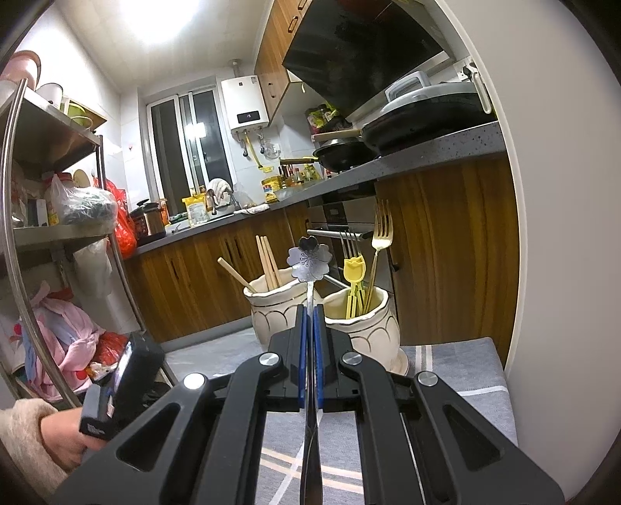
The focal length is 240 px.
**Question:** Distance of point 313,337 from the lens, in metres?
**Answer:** 0.104 metres

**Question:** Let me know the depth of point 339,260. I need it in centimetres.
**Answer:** 99.1 centimetres

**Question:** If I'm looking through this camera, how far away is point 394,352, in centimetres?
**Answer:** 22.8 centimetres

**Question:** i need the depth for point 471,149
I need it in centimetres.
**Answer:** 27.1 centimetres

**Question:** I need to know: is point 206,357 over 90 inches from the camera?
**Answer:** No

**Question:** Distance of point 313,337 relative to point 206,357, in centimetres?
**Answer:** 150.8 centimetres

